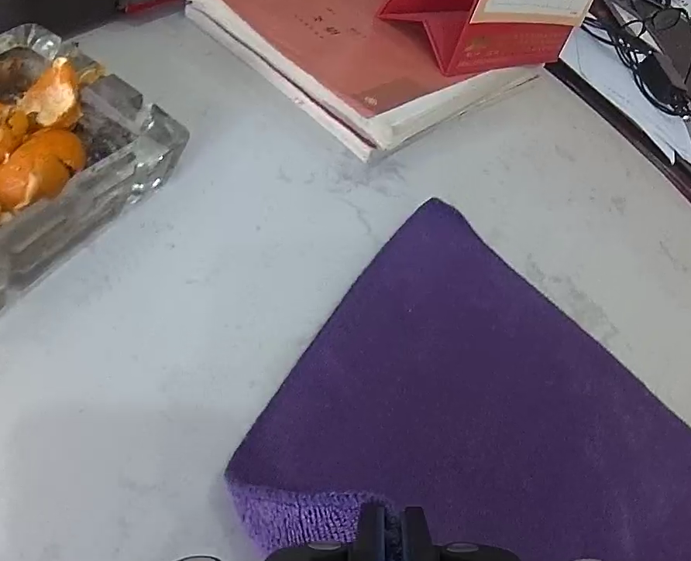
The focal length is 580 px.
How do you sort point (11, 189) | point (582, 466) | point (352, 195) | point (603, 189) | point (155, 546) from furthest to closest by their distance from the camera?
point (603, 189) → point (352, 195) → point (582, 466) → point (11, 189) → point (155, 546)

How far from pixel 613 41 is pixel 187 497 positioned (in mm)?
761

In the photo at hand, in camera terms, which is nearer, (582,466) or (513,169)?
(582,466)

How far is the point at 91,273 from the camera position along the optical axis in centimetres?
23.7

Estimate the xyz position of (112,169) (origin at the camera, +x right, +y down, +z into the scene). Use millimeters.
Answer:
(-99, -50, 232)

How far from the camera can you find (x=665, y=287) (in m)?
0.396

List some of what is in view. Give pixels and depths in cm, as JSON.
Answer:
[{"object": "purple towel", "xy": [494, 388], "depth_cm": 27.5}, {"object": "white marble table", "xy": [68, 412], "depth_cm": 20.0}]

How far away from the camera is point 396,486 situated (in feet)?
0.740

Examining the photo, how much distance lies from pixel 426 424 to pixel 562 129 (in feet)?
1.090

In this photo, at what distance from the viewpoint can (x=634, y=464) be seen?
0.280m

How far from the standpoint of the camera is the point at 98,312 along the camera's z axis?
22.8cm

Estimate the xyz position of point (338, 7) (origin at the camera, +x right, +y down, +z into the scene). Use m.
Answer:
(-0.008, -0.196, 0.380)

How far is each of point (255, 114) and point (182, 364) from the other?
16.9cm

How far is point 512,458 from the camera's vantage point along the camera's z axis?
0.834ft

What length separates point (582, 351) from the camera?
1.028 feet

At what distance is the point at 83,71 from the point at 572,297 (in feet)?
1.008

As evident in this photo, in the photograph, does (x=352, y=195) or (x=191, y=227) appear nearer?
(x=191, y=227)

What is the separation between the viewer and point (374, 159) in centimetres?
34.4
